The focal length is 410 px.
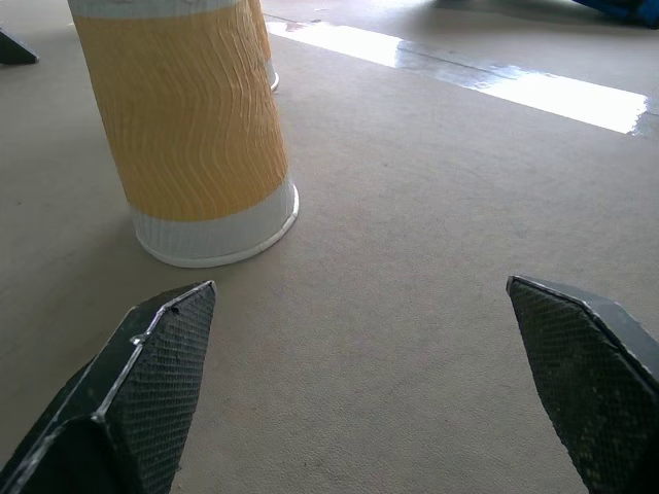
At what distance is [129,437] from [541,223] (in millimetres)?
160

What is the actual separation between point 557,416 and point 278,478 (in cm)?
6.5

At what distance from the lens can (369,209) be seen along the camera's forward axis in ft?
0.586

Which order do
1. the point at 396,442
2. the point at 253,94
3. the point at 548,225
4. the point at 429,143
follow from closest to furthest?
the point at 396,442, the point at 253,94, the point at 548,225, the point at 429,143

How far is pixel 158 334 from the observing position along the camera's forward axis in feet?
0.231

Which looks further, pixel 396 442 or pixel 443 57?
pixel 443 57

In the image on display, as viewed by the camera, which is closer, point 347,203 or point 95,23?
point 95,23

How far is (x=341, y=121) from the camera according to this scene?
0.239 meters

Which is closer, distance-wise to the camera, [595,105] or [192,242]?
[192,242]

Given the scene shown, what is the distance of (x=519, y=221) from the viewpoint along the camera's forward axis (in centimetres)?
16.6

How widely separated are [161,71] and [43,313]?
0.298 ft

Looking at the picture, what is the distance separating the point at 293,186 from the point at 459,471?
13.0 cm

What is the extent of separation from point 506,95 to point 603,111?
0.178 feet

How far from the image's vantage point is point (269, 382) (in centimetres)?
11.9

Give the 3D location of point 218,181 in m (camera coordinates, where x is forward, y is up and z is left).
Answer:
(0.143, 0.023, 0.036)

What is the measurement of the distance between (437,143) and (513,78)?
10.7cm

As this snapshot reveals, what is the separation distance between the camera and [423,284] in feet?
0.474

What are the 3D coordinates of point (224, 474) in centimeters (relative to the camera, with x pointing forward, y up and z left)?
(10.1, -5.7, 2.4)

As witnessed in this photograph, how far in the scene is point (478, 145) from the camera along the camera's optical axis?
0.210 metres

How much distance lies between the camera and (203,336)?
9.1cm

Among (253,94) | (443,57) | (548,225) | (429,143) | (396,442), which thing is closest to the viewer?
(396,442)

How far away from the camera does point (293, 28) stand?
0.385 metres

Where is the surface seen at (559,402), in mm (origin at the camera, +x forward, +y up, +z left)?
(78, -30, -46)
